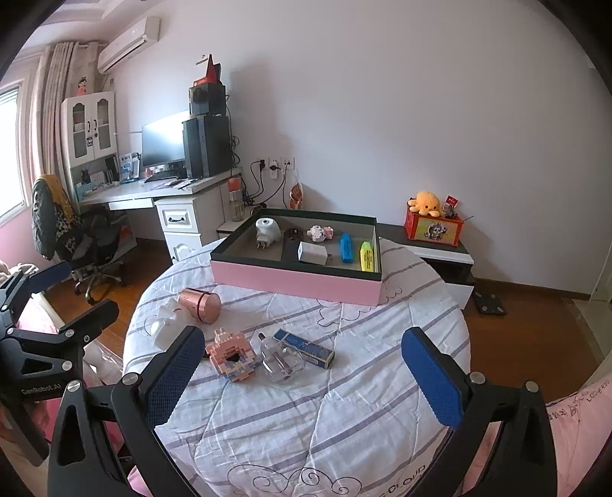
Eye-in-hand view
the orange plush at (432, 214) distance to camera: 108.6 cm
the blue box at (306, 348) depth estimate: 25.8 cm
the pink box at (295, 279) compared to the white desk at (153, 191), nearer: The pink box
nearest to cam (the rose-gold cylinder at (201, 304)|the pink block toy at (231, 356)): The pink block toy
